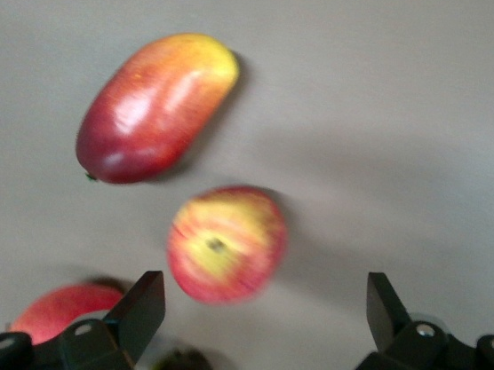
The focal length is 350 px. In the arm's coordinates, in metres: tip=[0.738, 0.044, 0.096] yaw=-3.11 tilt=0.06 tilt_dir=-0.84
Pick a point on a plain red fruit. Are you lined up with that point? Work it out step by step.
Plain red fruit: at (62, 312)
Spot straight below the gripper: (272, 263)
Gap right in the image ≈ -0.137 m
Gap up in the image ≈ -0.036 m
Image right, in the arm's axes = (cos(yaw), sin(yaw)) = (cos(-3.11), sin(-3.11)) = (-1.000, -0.032)
Image up, in the arm's axes = (-sin(yaw), cos(yaw)) = (0.032, -1.000)
Move = gap right × image right + gap up × image up = -0.137 × (-1.000, -0.032) + (-0.036) × (0.032, -1.000) = (0.136, 0.040) m
New position = tip + move = (0.738, 0.044) + (0.136, 0.040) = (0.874, 0.084) m
Length of the move = √(0.136² + 0.040²) = 0.142 m
Lined up (within 0.02 m)? 0.142 ≥ 0.02, so no
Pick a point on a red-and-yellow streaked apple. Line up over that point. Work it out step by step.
Red-and-yellow streaked apple: at (226, 245)
Spot straight below the gripper: (272, 263)
Gap right in the image ≈ -0.027 m
Gap up in the image ≈ 0.012 m
Image right, in the arm's axes = (cos(yaw), sin(yaw)) = (cos(-3.11), sin(-3.11)) = (-1.000, -0.032)
Image up, in the arm's axes = (-sin(yaw), cos(yaw)) = (0.032, -1.000)
Move = gap right × image right + gap up × image up = -0.027 × (-1.000, -0.032) + 0.012 × (0.032, -1.000) = (0.027, -0.011) m
New position = tip + move = (0.738, 0.044) + (0.027, -0.011) = (0.765, 0.033) m
Length of the move = √(0.027² + (-0.011)²) = 0.029 m
Lined up to begin with (within 0.02 m)? 0.029 ≥ 0.02, so no
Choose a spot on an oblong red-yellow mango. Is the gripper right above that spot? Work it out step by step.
Oblong red-yellow mango: at (156, 108)
Spot straight below the gripper: (272, 263)
Gap right in the image ≈ -0.069 m
Gap up in the image ≈ 0.093 m
Image right, in the arm's axes = (cos(yaw), sin(yaw)) = (cos(-3.11), sin(-3.11)) = (-1.000, -0.032)
Image up, in the arm's axes = (-sin(yaw), cos(yaw)) = (0.032, -1.000)
Move = gap right × image right + gap up × image up = -0.069 × (-1.000, -0.032) + 0.093 × (0.032, -1.000) = (0.072, -0.091) m
New position = tip + move = (0.738, 0.044) + (0.072, -0.091) = (0.810, -0.047) m
Length of the move = √(0.072² + (-0.091)²) = 0.116 m
Lined up (within 0.02 m)? 0.116 ≥ 0.02, so no
